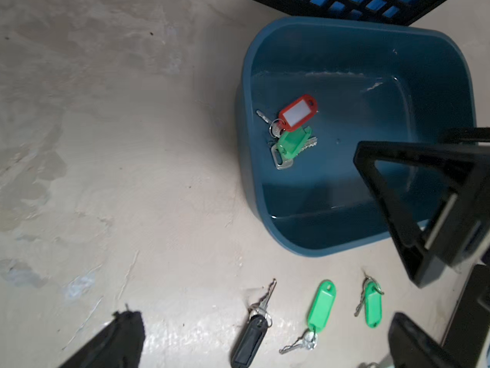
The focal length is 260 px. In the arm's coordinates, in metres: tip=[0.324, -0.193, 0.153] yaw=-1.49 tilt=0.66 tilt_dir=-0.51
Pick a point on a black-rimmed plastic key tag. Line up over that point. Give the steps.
Black-rimmed plastic key tag: pixel (252, 335)
Spot straight below the gripper: (202, 252)
Error right in the picture ≈ 0.045 m
Error up in the picture ≈ -0.072 m
Picture right, in the arm's axes = (cos(yaw), sin(yaw)) = (cos(-1.49), sin(-1.49)) = (0.081, -0.997)
Picture up, in the arm's axes = (-sin(yaw), cos(yaw)) = (0.997, 0.081)
Move = error right * picture right + error up * picture up = 0.045 * (0.081, -0.997) + (-0.072) * (0.997, 0.081) = (-0.068, -0.051) m
Goal = tip + move = (0.324, -0.193) + (-0.068, -0.051) = (0.256, -0.244) m
Distance to move = sqrt((-0.068)^2 + (-0.051)^2) = 0.085 m
Lined up before the move (within 0.02 m)? 0.085 >= 0.02, so no
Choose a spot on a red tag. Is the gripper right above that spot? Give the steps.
Red tag: pixel (298, 112)
Spot straight below the gripper: (202, 252)
Error right in the picture ≈ 0.088 m
Error up in the picture ≈ 0.119 m
Picture right, in the arm's axes = (cos(yaw), sin(yaw)) = (cos(-1.49), sin(-1.49)) = (0.081, -0.997)
Picture up, in the arm's axes = (-sin(yaw), cos(yaw)) = (0.997, 0.081)
Move = error right * picture right + error up * picture up = 0.088 * (0.081, -0.997) + 0.119 * (0.997, 0.081) = (0.126, -0.078) m
Goal = tip + move = (0.324, -0.193) + (0.126, -0.078) = (0.450, -0.271) m
Distance to move = sqrt(0.126^2 + (-0.078)^2) = 0.148 m
Lined up (within 0.02 m)? 0.148 >= 0.02, so no
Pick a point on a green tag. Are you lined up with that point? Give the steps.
Green tag: pixel (319, 314)
Spot straight below the gripper: (202, 252)
Error right in the picture ≈ 0.115 m
Error up in the picture ≈ -0.066 m
Picture right, in the arm's axes = (cos(yaw), sin(yaw)) = (cos(-1.49), sin(-1.49)) = (0.081, -0.997)
Picture up, in the arm's axes = (-sin(yaw), cos(yaw)) = (0.997, 0.081)
Move = error right * picture right + error up * picture up = 0.115 * (0.081, -0.997) + (-0.066) * (0.997, 0.081) = (-0.056, -0.120) m
Goal = tip + move = (0.324, -0.193) + (-0.056, -0.120) = (0.268, -0.313) m
Distance to move = sqrt((-0.056)^2 + (-0.120)^2) = 0.132 m
Lined up (within 0.02 m)? 0.132 >= 0.02, so no
